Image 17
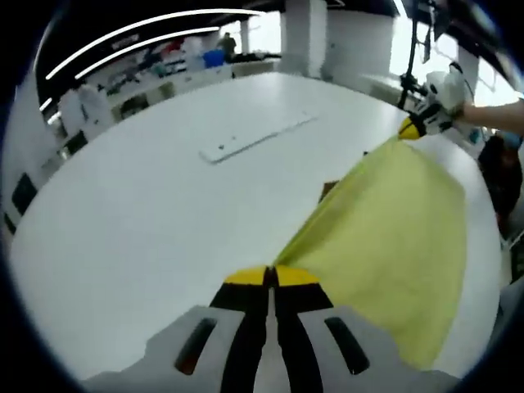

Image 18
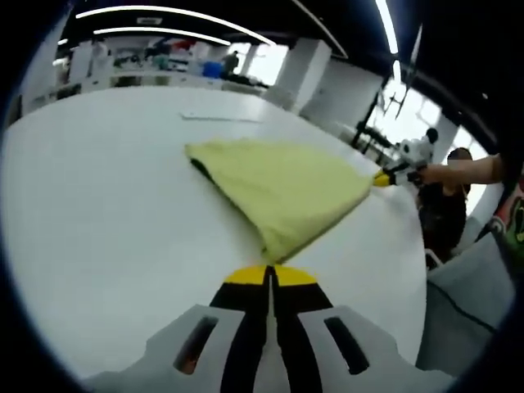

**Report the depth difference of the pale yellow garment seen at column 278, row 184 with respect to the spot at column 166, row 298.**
14.8 centimeters

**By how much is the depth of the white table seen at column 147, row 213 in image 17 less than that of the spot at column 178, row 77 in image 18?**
141.1 centimeters

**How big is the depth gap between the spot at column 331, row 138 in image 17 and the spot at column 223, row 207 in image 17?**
10.5 centimeters

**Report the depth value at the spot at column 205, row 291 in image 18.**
9.7 centimeters

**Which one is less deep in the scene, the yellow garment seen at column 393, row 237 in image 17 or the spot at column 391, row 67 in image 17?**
the yellow garment seen at column 393, row 237 in image 17

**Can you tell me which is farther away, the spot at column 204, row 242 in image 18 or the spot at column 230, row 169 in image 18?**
the spot at column 230, row 169 in image 18

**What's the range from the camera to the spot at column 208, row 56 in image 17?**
167.3 centimeters

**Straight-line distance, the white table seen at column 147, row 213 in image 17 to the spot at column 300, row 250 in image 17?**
18.0 centimeters

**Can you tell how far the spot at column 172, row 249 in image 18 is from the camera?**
11.2 centimeters

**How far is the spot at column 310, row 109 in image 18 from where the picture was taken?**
435.0 centimeters

